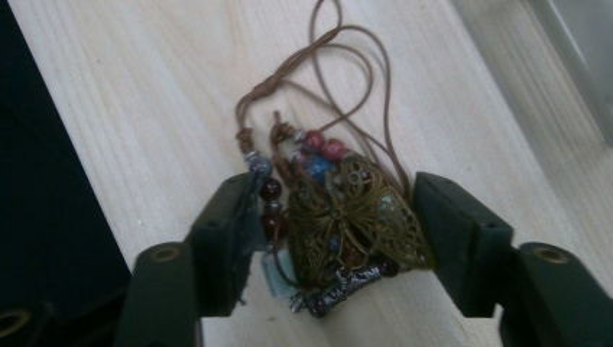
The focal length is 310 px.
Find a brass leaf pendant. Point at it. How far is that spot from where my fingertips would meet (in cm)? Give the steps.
Where the fingertips would meet: pixel (330, 197), depth: about 11.2 cm
Brass leaf pendant: pixel (354, 226), depth: about 9.7 cm
Forward = object depth - fingertip depth = 9.7 - 11.2 = -1.5 cm
Right of the fingertips: about 0.6 cm
Down from the fingertips: about 0.8 cm
Distance = sqrt(forward^2 + right^2 + down^2) = sqrt((-1.5)^2 + 0.6^2 + 0.8^2) = 1.8 cm
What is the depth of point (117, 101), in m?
0.114
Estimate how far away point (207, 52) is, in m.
0.113
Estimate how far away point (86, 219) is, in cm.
11.3
